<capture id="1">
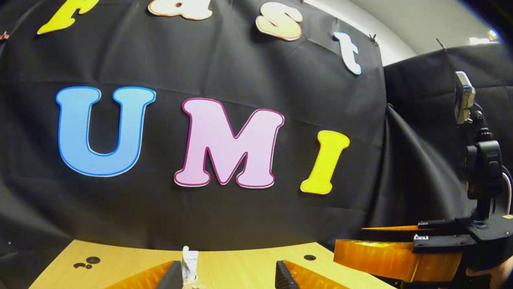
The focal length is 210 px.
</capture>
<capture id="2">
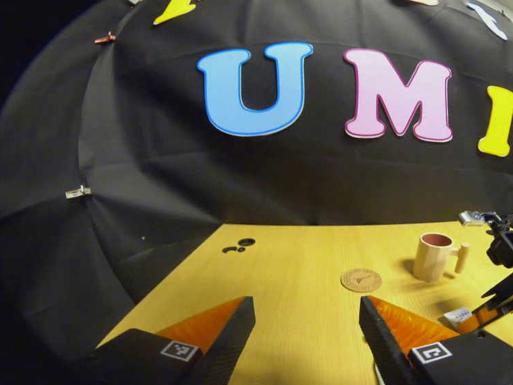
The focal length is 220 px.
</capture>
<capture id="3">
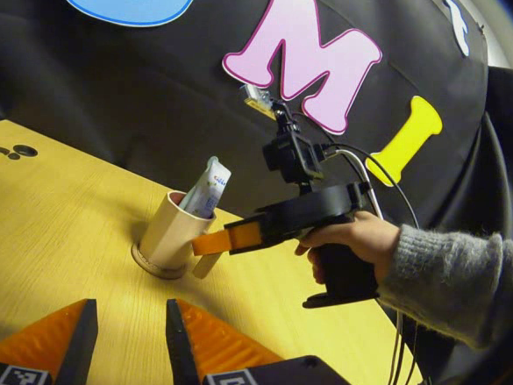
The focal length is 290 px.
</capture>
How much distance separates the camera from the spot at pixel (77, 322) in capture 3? 10.3 centimeters
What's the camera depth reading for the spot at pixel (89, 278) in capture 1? 32.7 centimeters
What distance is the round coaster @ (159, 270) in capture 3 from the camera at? 37.0 centimeters
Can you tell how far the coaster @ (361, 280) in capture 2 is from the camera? 40.2 centimeters
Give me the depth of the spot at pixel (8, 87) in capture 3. 40.1 centimeters
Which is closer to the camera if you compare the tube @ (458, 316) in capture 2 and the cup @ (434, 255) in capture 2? the tube
